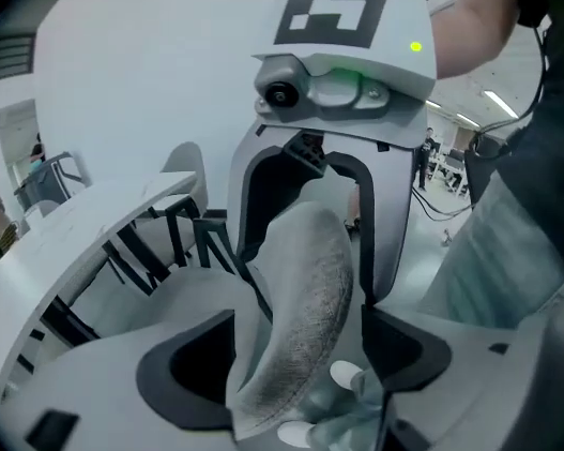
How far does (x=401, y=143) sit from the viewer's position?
70mm

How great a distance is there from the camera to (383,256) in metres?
0.083

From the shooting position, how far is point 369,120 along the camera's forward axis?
0.249 feet

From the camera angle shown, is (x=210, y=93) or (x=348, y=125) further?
(x=210, y=93)

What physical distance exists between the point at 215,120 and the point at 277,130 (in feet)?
4.413

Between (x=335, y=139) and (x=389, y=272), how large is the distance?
9.0 centimetres

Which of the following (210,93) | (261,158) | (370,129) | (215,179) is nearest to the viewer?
(370,129)

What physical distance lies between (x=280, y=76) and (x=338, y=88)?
3.7 centimetres

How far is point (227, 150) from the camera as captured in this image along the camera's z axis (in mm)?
1233

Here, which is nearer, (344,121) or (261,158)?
(344,121)

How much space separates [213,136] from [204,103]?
27.0cm

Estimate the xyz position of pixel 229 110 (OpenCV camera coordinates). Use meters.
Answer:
(-0.416, -0.869, 1.059)

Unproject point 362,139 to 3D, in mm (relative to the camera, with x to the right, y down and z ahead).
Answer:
(47, -52, 82)

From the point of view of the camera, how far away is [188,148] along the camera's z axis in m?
0.710

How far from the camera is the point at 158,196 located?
327 mm

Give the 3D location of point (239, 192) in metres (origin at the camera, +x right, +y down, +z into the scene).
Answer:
(-0.033, -0.026, 0.122)

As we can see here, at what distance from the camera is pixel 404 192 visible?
7.3cm

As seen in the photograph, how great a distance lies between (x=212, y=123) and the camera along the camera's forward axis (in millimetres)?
1108

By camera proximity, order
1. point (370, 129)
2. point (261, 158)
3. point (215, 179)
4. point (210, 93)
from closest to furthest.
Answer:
point (370, 129) < point (261, 158) < point (210, 93) < point (215, 179)

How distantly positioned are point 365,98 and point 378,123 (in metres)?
0.017

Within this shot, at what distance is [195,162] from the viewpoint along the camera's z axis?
2.278 feet

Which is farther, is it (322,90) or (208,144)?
(208,144)
